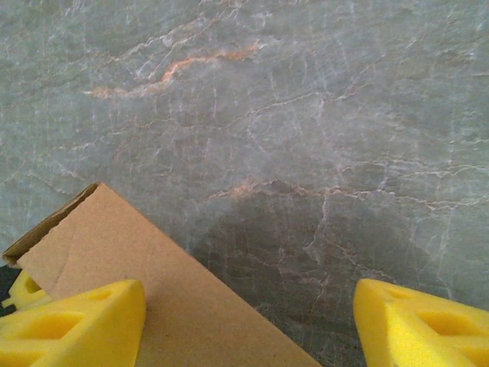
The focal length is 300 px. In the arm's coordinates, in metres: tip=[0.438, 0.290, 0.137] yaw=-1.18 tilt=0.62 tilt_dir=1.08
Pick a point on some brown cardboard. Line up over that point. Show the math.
Brown cardboard: pixel (99, 242)
Going straight down, the gripper lands at: (319, 236)
Offset right in the image ≈ -0.049 m
Offset up in the image ≈ 0.015 m, ignoring height (the point only appears below the landing spot because of the viewpoint)
Image right, in the arm's axes = (cos(yaw), sin(yaw)) = (cos(-1.18), sin(-1.18)) = (0.381, -0.925)
Image up, in the arm's axes = (-sin(yaw), cos(yaw)) = (0.925, 0.381)
Move = offset right · image right + offset up · image up = -0.049 · (0.381, -0.925) + 0.015 · (0.925, 0.381) = (-0.005, 0.051) m
Target = tip + move = (0.438, 0.290) + (-0.005, 0.051) = (0.433, 0.341) m
Distance to move = √((-0.005)² + 0.051²) = 0.051 m
Lined up to begin with (within 0.02 m)? 0.051 ≥ 0.02, so no
